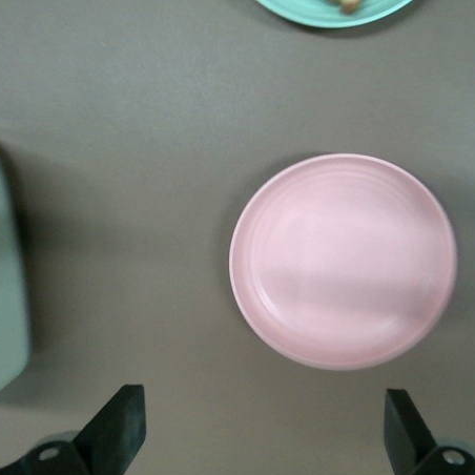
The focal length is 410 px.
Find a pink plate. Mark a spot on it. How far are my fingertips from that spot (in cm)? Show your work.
Where the fingertips would meet: pixel (265, 410), depth ≈ 16.4 cm
Pink plate: pixel (343, 251), depth ≈ 37.8 cm
Ahead = object depth - fingertip depth = 37.8 - 16.4 = 21.4 cm
Right of the fingertips ≈ 5.8 cm
Down from the fingertips ≈ -6.7 cm
Distance = sqrt(ahead^2 + right^2 + down^2) = sqrt(21.4^2 + 5.8^2 + (-6.7)^2) = 23.2 cm
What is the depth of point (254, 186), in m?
0.366
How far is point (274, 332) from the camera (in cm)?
39.2
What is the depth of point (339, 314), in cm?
39.5
